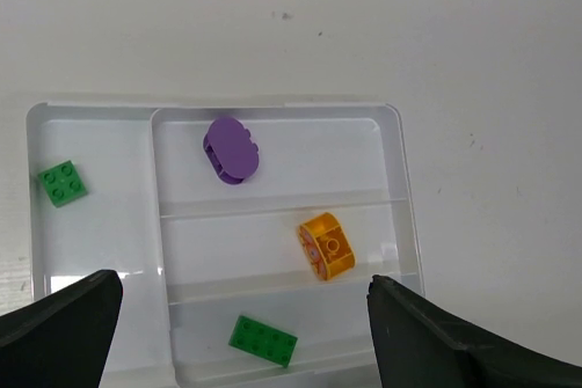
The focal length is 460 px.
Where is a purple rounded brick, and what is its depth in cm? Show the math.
Position in the image: (231, 149)
Edges: (215, 118), (246, 178)
Size in pixels = sqrt((246 - 215)^2 + (178 - 118)^2) = 68 px
Real size: about 6.5 cm
Distance from the camera = focal length * real size / size in pixels = 460 * 6.5 / 68 = 44.0 cm
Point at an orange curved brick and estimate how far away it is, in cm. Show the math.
Position in the image: (326, 246)
Edges: (312, 218), (340, 275)
Size in pixels = sqrt((340 - 312)^2 + (275 - 218)^2) = 64 px
Real size: about 6.5 cm
Distance from the camera = focal length * real size / size in pixels = 460 * 6.5 / 64 = 46.7 cm
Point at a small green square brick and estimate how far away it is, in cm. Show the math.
Position in the image: (62, 183)
Edges: (53, 166), (71, 201)
Size in pixels = sqrt((71 - 53)^2 + (201 - 166)^2) = 39 px
Real size: about 3.5 cm
Distance from the camera = focal length * real size / size in pixels = 460 * 3.5 / 39 = 41.3 cm
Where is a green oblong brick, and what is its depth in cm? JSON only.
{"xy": [263, 341], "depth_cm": 45.2}
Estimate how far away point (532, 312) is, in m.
0.558
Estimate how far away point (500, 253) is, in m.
0.555
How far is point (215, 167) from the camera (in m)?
0.463
